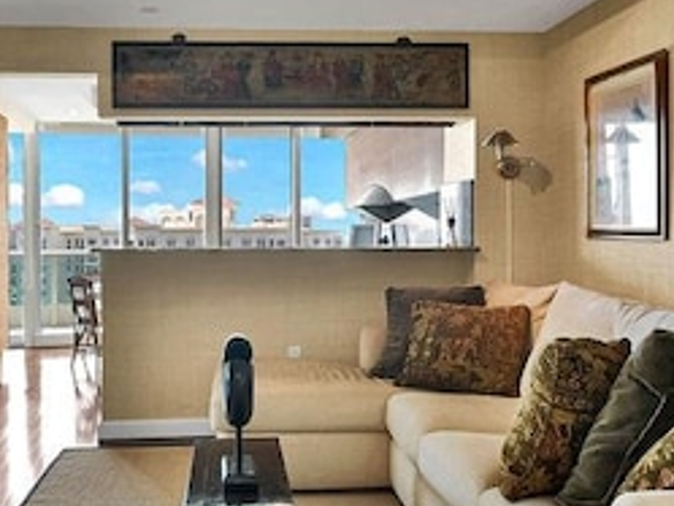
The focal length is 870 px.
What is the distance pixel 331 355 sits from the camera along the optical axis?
5.30m

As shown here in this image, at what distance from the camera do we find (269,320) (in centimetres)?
522

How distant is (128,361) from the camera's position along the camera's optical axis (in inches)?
203

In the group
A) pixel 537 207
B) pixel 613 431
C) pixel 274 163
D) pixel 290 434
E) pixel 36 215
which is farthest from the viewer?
pixel 36 215

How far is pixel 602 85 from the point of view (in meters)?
4.54

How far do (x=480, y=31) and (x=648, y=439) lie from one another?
3321mm

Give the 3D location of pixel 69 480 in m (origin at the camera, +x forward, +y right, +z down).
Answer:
(4.24, -1.33, 1.12)

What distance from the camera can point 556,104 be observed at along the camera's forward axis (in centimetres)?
519

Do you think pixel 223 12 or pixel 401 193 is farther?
pixel 401 193

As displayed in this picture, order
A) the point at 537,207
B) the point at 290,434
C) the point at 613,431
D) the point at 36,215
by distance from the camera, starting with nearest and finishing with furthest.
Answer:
the point at 613,431 → the point at 290,434 → the point at 537,207 → the point at 36,215

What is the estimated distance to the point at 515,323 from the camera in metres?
4.22

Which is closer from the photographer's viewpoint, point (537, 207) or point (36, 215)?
point (537, 207)

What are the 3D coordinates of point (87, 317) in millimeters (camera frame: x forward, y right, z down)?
(8184, -2410, 620)

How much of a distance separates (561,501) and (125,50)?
358 centimetres

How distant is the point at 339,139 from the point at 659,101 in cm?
268

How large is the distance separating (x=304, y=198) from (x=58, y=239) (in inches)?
144

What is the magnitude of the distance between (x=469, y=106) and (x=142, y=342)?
7.93 feet

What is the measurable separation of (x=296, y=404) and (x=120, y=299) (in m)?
1.61

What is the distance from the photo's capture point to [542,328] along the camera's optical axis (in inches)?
163

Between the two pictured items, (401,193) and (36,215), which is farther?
(36,215)

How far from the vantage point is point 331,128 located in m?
5.88

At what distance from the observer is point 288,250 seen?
5.22m

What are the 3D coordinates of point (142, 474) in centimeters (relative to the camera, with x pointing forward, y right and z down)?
(438, -100, 112)
